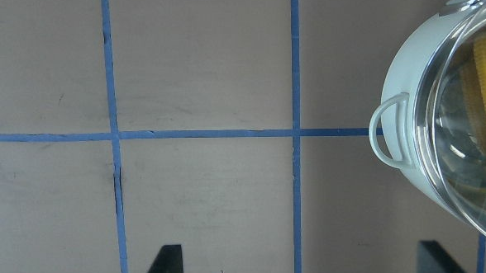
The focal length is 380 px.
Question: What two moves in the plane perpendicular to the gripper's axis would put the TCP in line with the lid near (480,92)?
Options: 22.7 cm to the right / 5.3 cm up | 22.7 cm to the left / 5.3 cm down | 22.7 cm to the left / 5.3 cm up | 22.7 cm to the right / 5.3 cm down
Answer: 22.7 cm to the right / 5.3 cm up

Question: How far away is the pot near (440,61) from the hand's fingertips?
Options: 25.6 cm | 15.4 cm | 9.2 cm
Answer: 25.6 cm

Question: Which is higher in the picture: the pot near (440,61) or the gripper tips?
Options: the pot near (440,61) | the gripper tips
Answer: the pot near (440,61)

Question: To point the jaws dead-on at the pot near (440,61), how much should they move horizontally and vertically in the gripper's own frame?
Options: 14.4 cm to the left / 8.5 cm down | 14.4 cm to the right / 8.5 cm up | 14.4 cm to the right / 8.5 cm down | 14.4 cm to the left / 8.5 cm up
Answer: 14.4 cm to the right / 8.5 cm up

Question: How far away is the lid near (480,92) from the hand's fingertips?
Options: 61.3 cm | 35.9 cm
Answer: 35.9 cm

